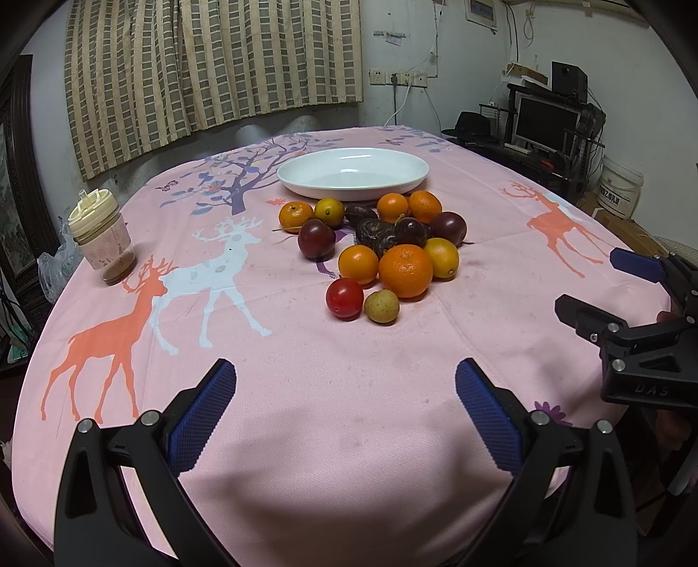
deeper of the white plate and the monitor at [541, 121]: the monitor
the tomato width across: 1.1 inches
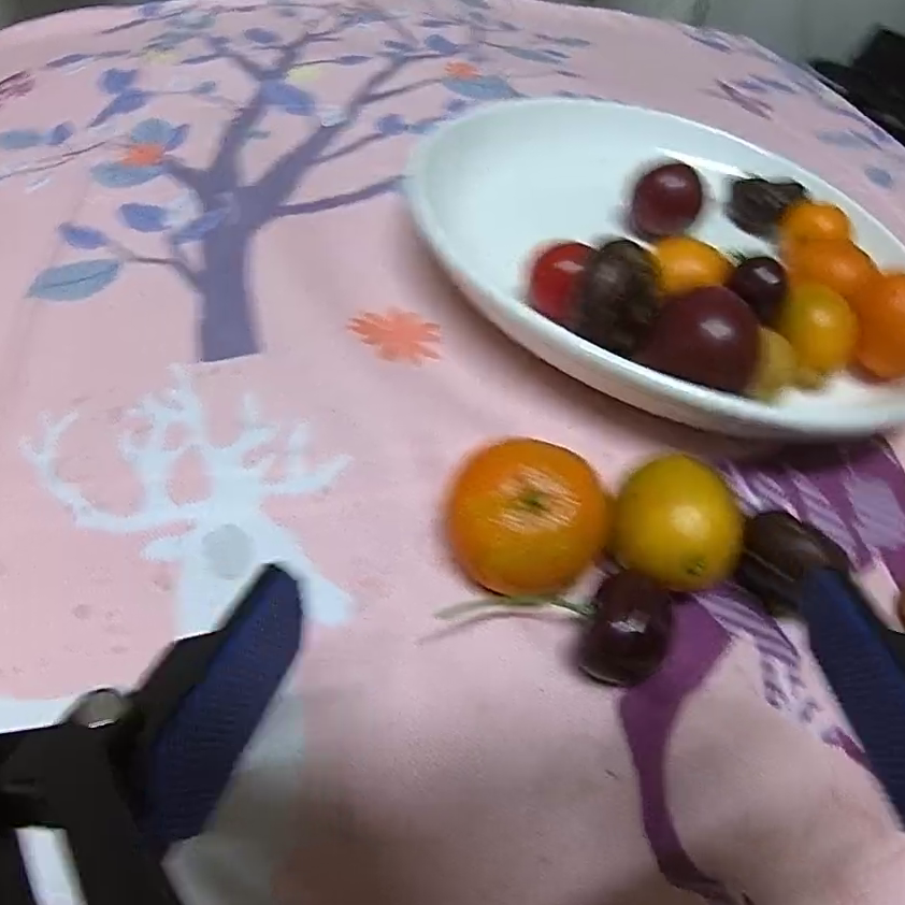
deeper of the pink printed cloth and the white oval dish: the white oval dish
the tangerine at [528, 508] width across: 1.6 inches
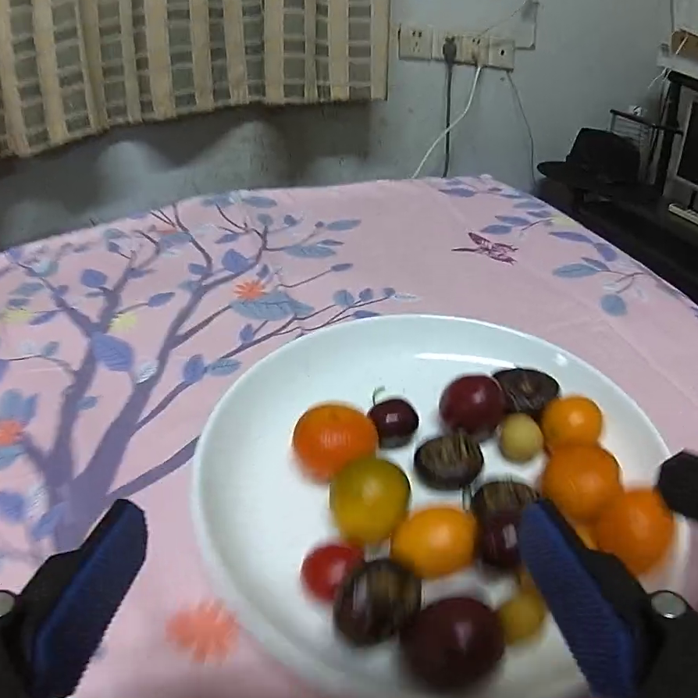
deeper of the pink cloth and the white plate: the pink cloth
the yellow fruit at [371, 489] width across: 1.4 inches
